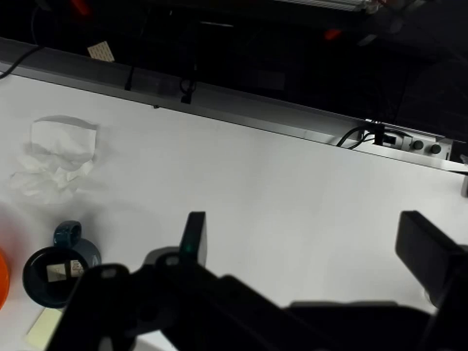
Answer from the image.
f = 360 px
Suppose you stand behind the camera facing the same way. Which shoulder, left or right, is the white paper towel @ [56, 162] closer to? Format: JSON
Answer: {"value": "left"}
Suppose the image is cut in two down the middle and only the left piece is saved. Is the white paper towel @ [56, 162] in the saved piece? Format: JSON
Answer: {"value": "yes"}
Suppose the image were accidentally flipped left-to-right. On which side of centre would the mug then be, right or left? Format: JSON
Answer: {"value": "right"}
